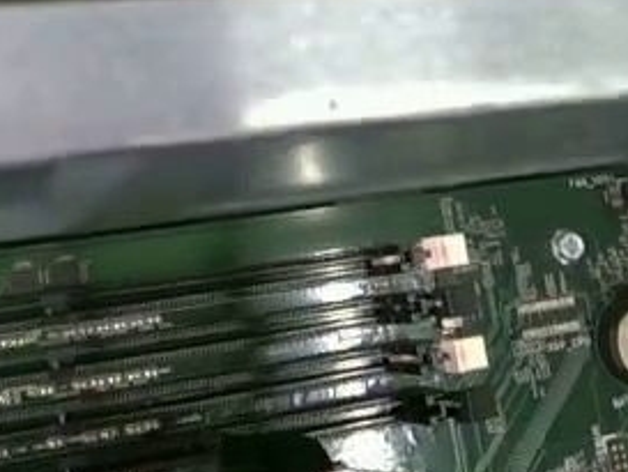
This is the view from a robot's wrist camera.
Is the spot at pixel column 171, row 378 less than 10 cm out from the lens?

No.

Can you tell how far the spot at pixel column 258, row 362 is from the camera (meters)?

0.191 m.

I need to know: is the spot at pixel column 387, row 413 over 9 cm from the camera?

Yes.

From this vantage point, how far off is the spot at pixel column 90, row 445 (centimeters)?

17.8 cm.

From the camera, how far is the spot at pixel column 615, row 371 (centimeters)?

21.9 cm.

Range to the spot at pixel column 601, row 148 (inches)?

7.6 in.

